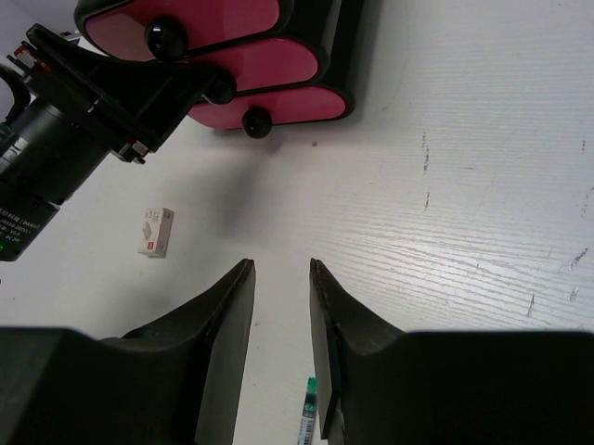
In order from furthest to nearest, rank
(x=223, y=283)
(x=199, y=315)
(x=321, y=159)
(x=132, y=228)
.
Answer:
(x=132, y=228) > (x=321, y=159) > (x=223, y=283) > (x=199, y=315)

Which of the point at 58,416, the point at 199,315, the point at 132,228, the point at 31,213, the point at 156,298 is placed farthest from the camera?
the point at 132,228

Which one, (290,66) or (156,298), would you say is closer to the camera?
(290,66)

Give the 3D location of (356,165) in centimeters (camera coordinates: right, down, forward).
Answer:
(5.5, -5.7, 33.4)

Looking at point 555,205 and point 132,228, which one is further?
point 132,228

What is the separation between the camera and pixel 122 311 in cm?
42.8

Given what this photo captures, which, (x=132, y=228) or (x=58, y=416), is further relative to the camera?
(x=132, y=228)

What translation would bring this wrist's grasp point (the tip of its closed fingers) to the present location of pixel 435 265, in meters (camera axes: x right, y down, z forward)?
(0.112, 0.012, 0.127)

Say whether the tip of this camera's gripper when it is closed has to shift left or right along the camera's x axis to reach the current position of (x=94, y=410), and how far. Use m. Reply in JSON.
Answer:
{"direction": "left", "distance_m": 0.017}

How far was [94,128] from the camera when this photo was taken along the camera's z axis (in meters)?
0.238

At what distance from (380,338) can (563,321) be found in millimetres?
221

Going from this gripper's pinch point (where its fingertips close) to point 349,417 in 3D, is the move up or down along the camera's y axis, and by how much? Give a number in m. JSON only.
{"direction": "down", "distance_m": 0.017}

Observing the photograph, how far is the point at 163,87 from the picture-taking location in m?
0.267

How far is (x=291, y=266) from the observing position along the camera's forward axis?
1.104ft

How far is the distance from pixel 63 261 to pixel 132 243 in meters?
0.148

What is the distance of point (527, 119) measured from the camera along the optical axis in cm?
27.4

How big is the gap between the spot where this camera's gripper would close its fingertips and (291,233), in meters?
0.198

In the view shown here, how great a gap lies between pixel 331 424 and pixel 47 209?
0.262 m

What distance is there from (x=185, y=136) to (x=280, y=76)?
0.686 feet

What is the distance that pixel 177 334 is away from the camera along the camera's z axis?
7.5cm

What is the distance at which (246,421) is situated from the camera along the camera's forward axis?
31.3 centimetres

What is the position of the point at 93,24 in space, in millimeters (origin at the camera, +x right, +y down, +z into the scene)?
(-159, -159, 280)

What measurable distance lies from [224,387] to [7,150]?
0.756 feet

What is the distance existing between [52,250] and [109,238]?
13.7cm

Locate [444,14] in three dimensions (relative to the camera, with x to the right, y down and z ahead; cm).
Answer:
(13.6, -19.8, 33.3)

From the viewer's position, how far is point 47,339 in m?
0.033

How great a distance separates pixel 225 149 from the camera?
0.421 m
